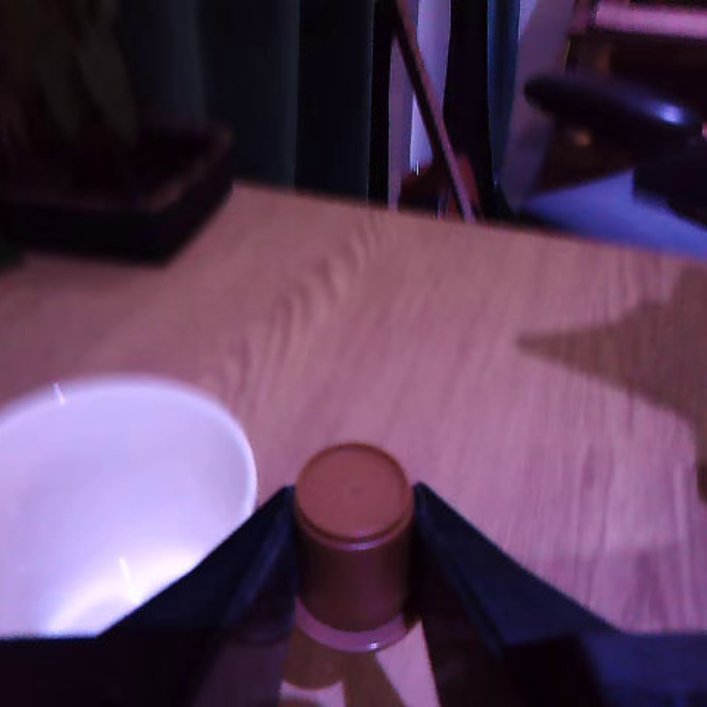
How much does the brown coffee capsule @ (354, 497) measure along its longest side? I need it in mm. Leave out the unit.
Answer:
37
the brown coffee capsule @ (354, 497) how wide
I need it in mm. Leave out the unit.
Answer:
18
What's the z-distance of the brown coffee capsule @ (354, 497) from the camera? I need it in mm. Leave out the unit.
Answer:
108
